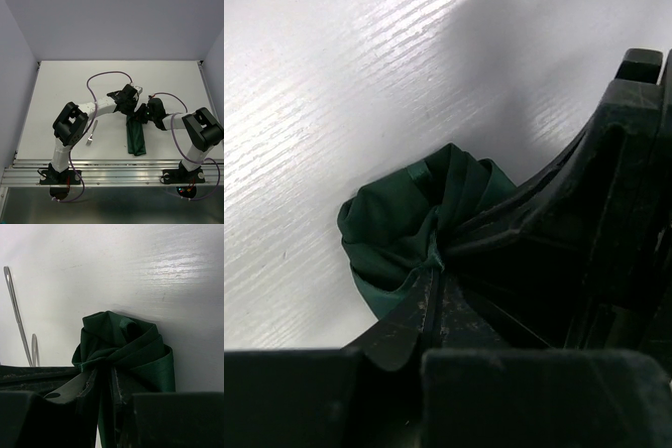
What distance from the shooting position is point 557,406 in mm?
30

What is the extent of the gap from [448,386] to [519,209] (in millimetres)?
108

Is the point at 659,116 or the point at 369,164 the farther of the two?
the point at 369,164

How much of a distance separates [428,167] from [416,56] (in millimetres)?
45

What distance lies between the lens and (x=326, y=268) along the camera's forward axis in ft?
0.583

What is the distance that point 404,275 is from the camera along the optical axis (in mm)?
160

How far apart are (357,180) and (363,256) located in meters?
0.033

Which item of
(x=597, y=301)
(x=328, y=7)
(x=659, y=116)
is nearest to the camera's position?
(x=659, y=116)

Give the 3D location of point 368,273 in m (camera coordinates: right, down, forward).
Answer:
(-0.033, 0.021, 0.164)

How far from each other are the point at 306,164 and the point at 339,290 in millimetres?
59

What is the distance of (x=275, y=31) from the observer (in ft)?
0.488

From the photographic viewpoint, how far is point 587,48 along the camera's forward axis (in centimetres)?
17.9

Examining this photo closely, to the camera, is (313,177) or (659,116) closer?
(659,116)

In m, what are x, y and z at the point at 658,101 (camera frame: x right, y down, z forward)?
(0.046, -0.027, 0.085)

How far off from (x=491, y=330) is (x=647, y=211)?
44mm

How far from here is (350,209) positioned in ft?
0.532

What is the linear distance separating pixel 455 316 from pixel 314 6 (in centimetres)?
12.8

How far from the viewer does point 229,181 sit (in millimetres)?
159

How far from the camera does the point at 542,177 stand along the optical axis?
129 millimetres

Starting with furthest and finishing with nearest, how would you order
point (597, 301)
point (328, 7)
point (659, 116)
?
point (328, 7) → point (597, 301) → point (659, 116)

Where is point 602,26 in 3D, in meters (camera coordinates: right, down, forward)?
(0.070, -0.089, 0.178)

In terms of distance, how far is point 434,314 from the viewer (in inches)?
3.91
